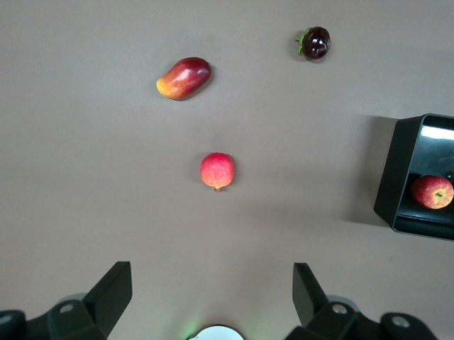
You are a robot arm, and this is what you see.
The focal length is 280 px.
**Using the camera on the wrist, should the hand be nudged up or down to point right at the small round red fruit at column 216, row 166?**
Up.

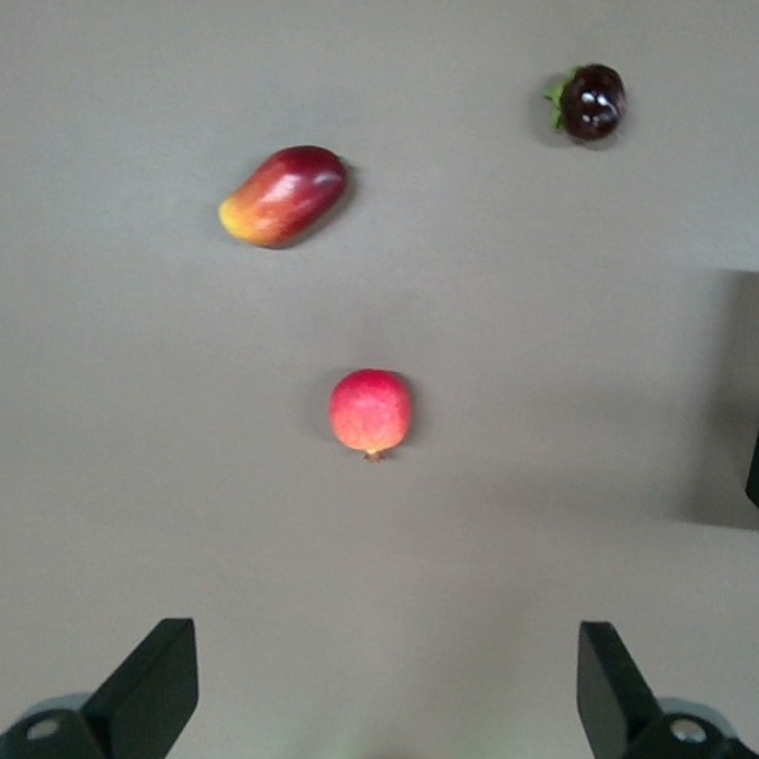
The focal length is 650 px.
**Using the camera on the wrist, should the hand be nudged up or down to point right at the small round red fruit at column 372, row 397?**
Up.

